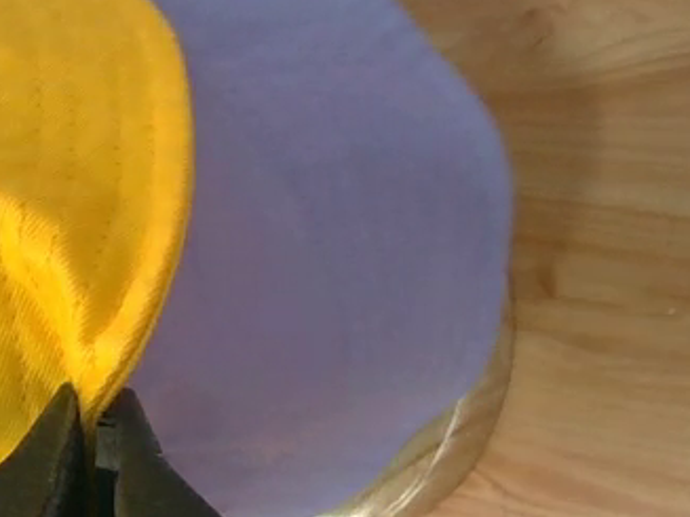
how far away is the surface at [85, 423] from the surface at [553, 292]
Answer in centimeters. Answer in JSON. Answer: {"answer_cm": 18.9}
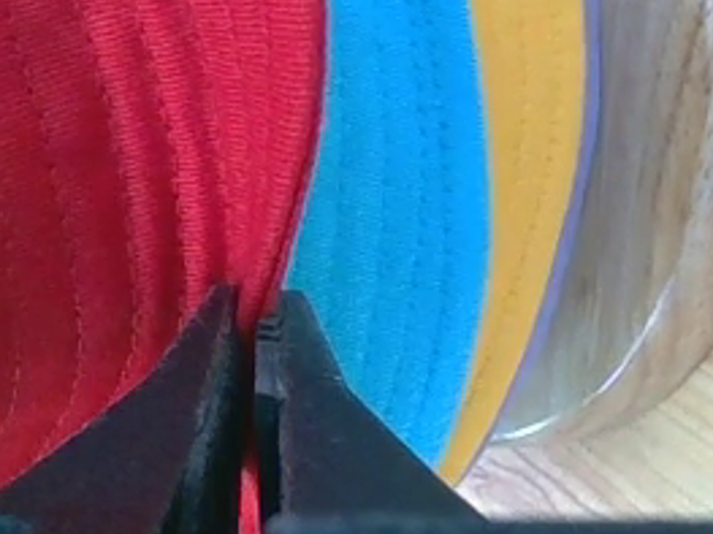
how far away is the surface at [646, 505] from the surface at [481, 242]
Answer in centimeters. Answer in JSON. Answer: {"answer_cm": 11.0}
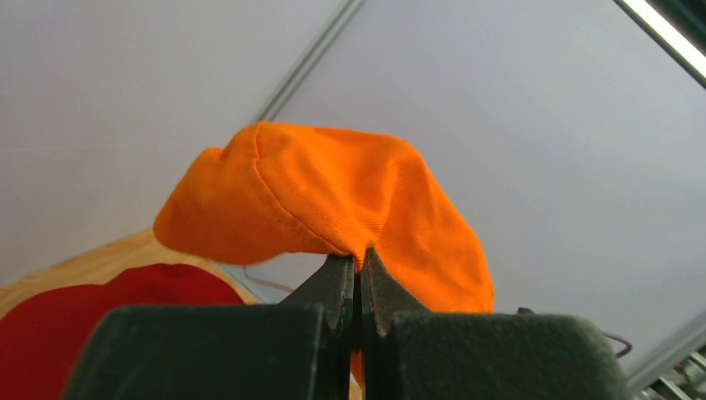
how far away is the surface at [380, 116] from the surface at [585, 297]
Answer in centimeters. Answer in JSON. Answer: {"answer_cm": 59.6}
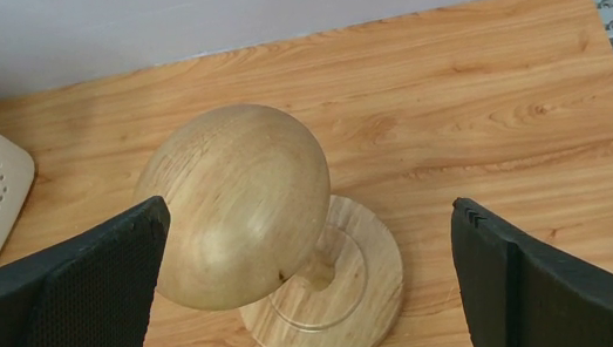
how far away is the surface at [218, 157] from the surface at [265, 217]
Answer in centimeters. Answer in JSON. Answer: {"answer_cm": 4.5}
